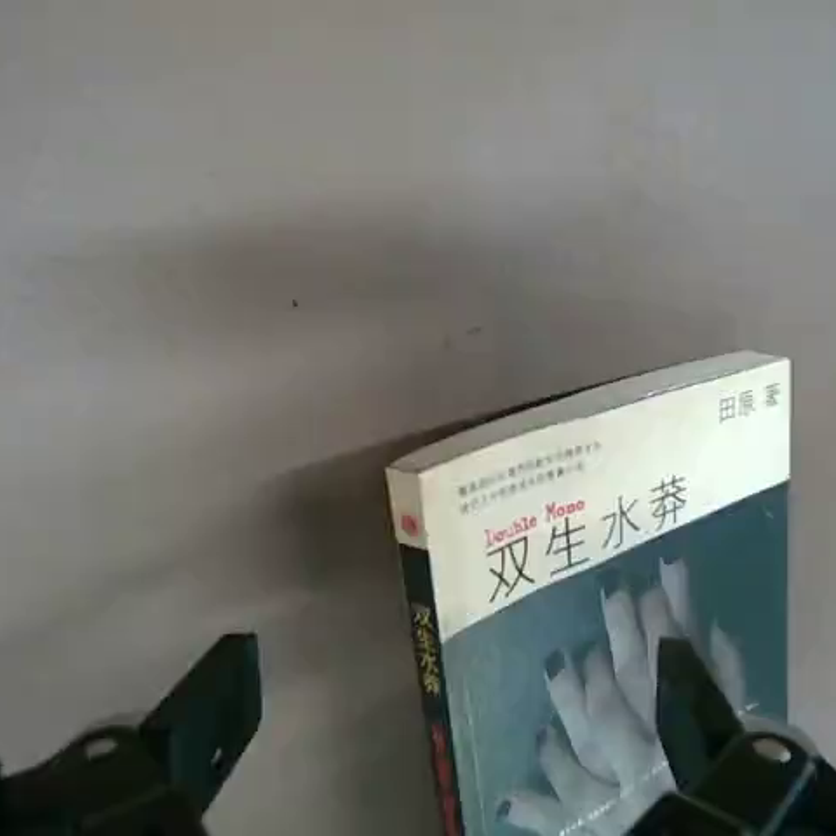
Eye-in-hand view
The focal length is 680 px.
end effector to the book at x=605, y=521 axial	6.5 centimeters
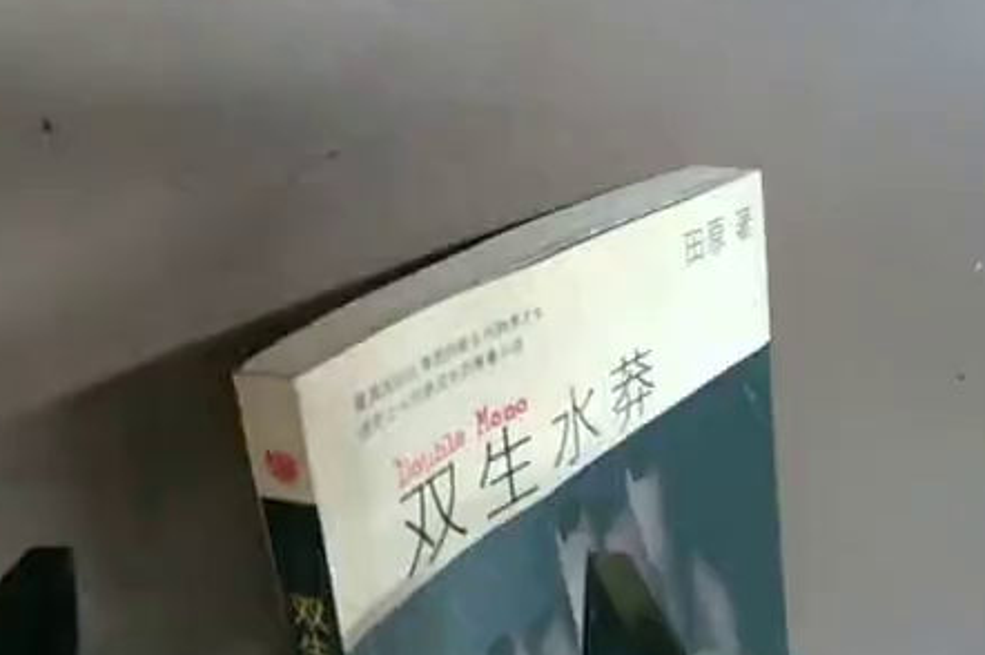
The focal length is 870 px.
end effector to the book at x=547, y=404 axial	2.9 centimeters
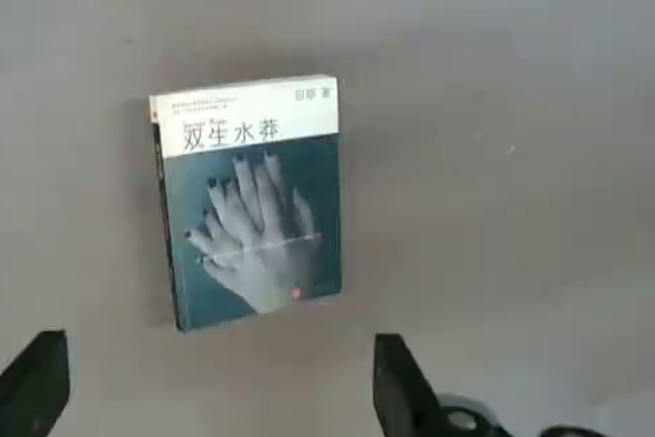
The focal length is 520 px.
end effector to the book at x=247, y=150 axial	29.7 centimeters
